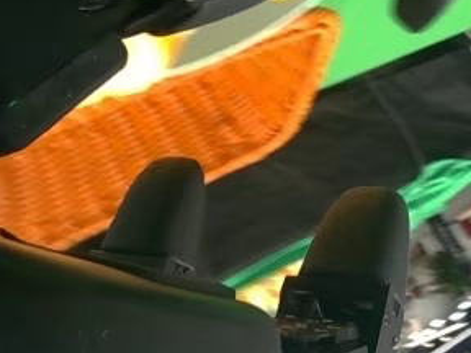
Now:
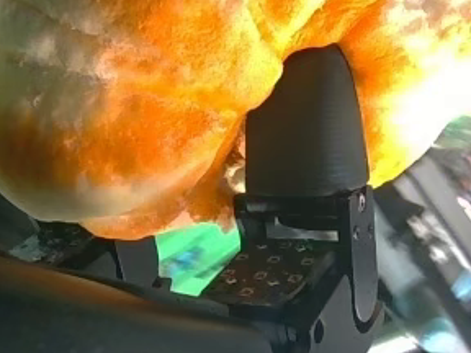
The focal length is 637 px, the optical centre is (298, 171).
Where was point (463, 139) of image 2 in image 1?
hidden
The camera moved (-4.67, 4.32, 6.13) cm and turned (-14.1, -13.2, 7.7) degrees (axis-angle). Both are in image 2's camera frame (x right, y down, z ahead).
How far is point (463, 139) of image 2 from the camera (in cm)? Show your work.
Same point in image 1: hidden, so can't triangulate
Depth ≈ 108.4 cm
